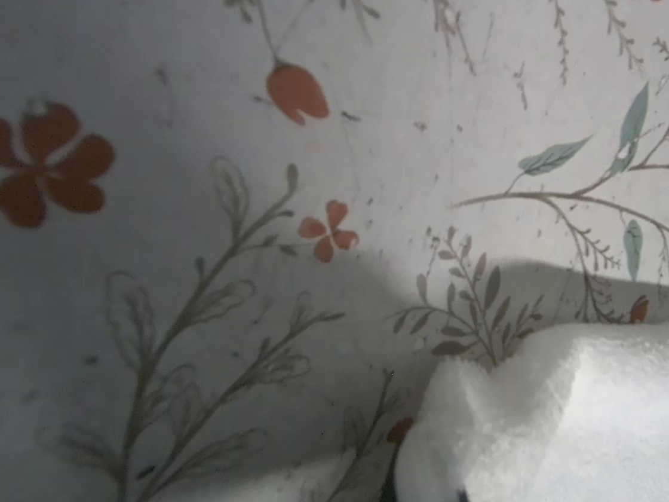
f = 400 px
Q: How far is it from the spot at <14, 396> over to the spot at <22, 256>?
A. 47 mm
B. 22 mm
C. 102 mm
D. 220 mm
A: B
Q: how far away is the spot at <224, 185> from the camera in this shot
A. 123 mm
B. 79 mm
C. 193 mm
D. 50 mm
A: B
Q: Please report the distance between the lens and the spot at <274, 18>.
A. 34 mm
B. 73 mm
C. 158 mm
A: B
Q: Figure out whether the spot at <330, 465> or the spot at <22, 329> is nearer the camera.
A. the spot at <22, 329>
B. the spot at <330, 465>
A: A
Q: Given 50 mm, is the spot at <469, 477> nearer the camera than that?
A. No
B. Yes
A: A
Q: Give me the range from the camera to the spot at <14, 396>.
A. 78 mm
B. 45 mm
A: A
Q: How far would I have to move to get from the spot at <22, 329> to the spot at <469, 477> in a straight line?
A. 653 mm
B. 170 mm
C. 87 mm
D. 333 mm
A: C
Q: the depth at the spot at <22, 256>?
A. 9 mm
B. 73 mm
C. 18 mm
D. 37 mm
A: B
